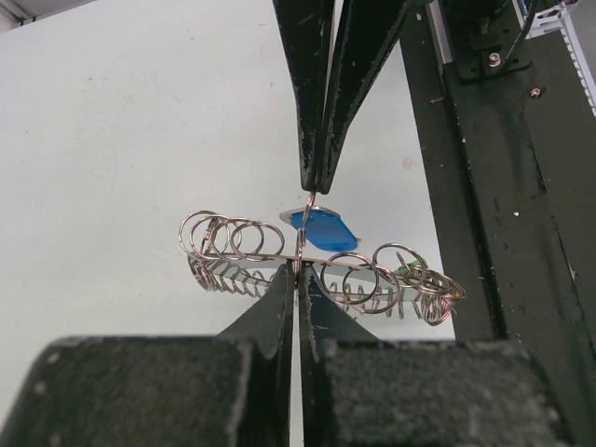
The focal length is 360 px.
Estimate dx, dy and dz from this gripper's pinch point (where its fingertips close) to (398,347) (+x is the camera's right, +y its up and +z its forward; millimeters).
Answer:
(11, 6, -115)

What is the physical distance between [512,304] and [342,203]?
18.5 cm

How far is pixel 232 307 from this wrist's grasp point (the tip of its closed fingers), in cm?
26.3

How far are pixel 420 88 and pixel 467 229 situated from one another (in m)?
0.175

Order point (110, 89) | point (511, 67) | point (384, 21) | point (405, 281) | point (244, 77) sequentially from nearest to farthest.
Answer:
point (384, 21)
point (405, 281)
point (511, 67)
point (244, 77)
point (110, 89)

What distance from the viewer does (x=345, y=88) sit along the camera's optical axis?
0.117m

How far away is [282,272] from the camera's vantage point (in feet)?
0.431

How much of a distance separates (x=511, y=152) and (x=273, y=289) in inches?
13.26

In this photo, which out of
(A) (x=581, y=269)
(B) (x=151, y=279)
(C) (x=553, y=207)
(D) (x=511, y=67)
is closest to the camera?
(A) (x=581, y=269)

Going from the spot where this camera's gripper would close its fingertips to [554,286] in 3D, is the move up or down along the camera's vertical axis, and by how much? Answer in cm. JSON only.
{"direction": "down", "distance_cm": 3.4}

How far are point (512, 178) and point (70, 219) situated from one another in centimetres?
54.1

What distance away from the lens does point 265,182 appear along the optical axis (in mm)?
425

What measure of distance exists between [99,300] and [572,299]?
0.499 metres

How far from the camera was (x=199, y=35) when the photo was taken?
0.529 meters

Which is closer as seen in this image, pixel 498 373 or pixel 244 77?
pixel 498 373

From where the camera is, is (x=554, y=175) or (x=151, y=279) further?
(x=151, y=279)

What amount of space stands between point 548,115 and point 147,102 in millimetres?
495

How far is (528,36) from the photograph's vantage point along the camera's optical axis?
0.388 m

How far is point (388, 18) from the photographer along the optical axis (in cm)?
10.0

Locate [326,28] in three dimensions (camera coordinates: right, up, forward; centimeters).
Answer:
(0.7, 5.9, 10.7)

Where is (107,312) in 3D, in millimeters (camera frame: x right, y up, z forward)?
(-234, -104, 436)

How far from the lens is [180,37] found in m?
0.540

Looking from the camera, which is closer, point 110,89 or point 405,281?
point 405,281

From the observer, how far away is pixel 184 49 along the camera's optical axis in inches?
20.82

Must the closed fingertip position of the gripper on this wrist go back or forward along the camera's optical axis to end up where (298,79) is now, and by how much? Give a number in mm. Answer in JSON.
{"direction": "back", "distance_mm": 31}

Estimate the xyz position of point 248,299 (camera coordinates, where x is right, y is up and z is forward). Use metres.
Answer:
(-0.057, -0.079, 0.391)

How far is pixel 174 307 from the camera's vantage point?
16.24 inches
